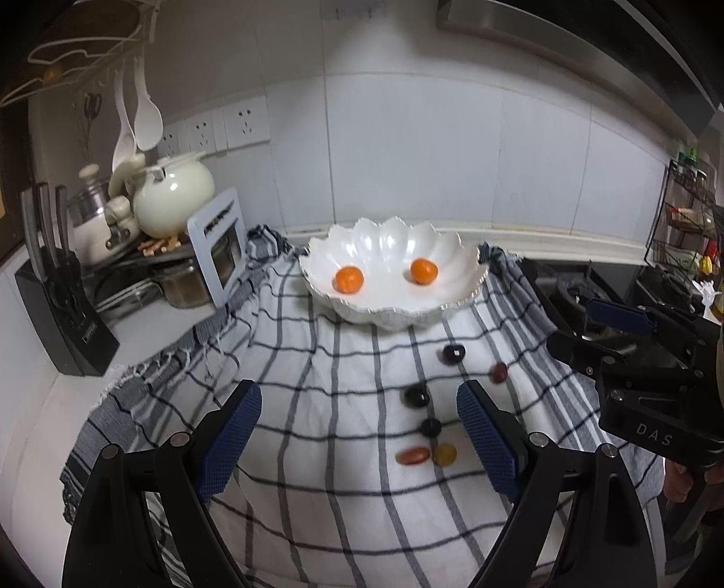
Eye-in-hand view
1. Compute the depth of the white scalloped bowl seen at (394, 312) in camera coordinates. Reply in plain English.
Somewhere near 30.5 cm.
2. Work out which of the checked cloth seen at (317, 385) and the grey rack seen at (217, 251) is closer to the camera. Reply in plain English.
the checked cloth
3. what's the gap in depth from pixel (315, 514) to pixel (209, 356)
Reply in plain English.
Just about 15.4 cm.
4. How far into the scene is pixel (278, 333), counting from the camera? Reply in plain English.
About 38.6 cm.
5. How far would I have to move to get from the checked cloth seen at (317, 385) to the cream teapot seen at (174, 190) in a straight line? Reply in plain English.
They're about 36.1 cm apart.
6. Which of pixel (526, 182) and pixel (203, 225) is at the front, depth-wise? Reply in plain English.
Pixel (203, 225) is in front.
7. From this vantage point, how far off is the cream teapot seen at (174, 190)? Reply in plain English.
33.4 cm or so.
